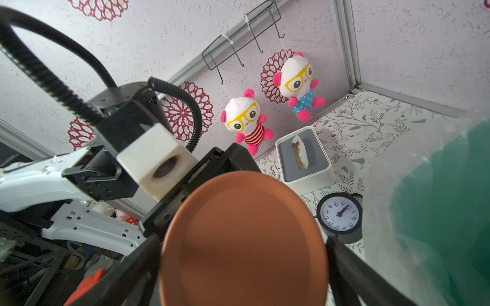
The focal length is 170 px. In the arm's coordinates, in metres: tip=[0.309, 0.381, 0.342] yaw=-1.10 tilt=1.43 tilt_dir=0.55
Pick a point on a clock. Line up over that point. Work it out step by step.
Clock: at (339, 209)
Going straight down, the gripper lands at: (244, 247)
Error right in the picture ~ 0.067 m
Error up in the picture ~ 0.179 m
Picture right, in the arm's axes = (cos(yaw), sin(yaw)) = (cos(-1.10), sin(-1.10)) = (0.454, -0.891)
Picture up, in the arm's axes = (-sin(yaw), cos(yaw)) = (0.891, 0.454)
Move = error right * picture right + error up * picture up = 0.067 * (0.454, -0.891) + 0.179 * (0.891, 0.454) = (0.190, 0.022) m
New position = tip + move = (0.309, 0.381) + (0.190, 0.022) = (0.499, 0.403) m
Length of the move = sqrt(0.190**2 + 0.022**2) = 0.191 m
Lined up before the move (within 0.02 m)? 0.191 >= 0.02, so no
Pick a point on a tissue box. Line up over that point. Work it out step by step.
Tissue box: at (307, 181)
Going straight down, the gripper lands at: (244, 247)
Error right in the picture ~ 0.027 m
Error up in the picture ~ 0.260 m
Picture right, in the arm's axes = (cos(yaw), sin(yaw)) = (cos(-1.10), sin(-1.10)) = (0.454, -0.891)
Picture up, in the arm's axes = (-sin(yaw), cos(yaw)) = (0.891, 0.454)
Move = error right * picture right + error up * picture up = 0.027 * (0.454, -0.891) + 0.260 * (0.891, 0.454) = (0.244, 0.094) m
New position = tip + move = (0.309, 0.381) + (0.244, 0.094) = (0.553, 0.475) m
Length of the move = sqrt(0.244**2 + 0.094**2) = 0.261 m
Lined up before the move (within 0.02 m)? 0.261 >= 0.02, so no
